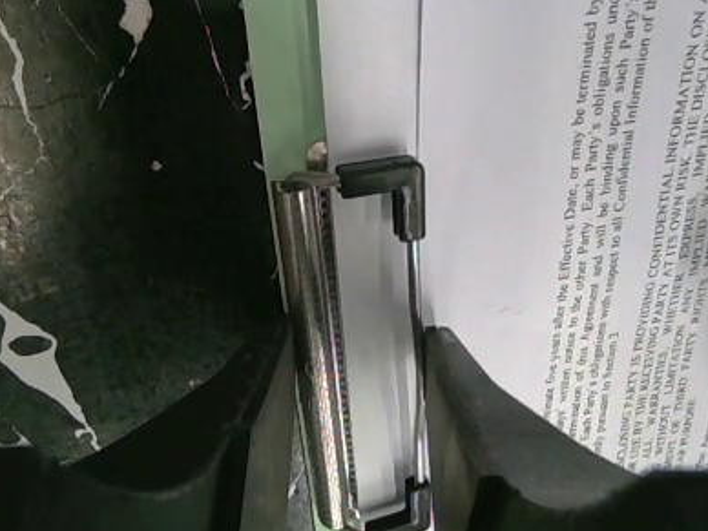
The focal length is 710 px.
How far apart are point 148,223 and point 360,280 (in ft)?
0.140

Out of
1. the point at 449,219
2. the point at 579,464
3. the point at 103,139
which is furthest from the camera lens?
the point at 449,219

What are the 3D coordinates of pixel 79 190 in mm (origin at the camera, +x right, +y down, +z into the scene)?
(-49, -13, 128)

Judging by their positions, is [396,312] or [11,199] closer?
[11,199]

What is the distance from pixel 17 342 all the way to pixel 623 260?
133 millimetres

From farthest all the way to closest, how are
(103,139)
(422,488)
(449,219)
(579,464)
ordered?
(449,219) → (103,139) → (422,488) → (579,464)

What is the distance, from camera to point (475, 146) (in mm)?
142

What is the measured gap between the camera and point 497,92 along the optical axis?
0.453 feet

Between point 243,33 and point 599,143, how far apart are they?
0.255 feet

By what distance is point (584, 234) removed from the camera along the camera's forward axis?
16.0 cm

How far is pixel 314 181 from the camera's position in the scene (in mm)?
131

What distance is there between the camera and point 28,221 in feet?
0.419

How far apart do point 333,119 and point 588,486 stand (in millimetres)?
83

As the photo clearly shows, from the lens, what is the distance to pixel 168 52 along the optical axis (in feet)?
0.398

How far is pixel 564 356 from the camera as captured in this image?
17.5 centimetres

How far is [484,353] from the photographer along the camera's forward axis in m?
0.166

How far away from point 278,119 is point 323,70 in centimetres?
1.2

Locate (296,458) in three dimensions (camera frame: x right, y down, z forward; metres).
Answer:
(-0.007, 0.024, 0.089)

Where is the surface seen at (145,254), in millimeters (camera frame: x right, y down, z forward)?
(-40, -2, 137)

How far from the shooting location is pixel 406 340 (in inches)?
6.17

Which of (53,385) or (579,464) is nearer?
(579,464)
